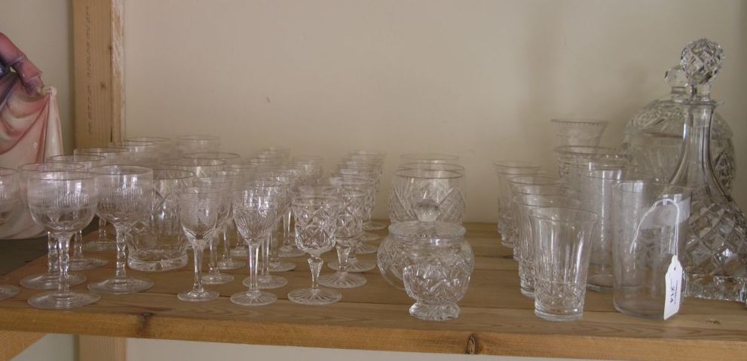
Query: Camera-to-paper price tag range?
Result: 110.3 centimetres
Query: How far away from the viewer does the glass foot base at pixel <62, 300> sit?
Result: 112.0 centimetres
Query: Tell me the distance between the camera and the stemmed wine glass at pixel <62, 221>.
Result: 112.3 centimetres
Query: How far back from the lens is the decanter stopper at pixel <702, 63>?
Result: 117.6 centimetres
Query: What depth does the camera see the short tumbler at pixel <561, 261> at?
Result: 110.1 centimetres
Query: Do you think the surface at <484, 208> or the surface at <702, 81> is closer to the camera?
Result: the surface at <702, 81>
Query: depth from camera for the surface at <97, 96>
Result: 146.5 centimetres
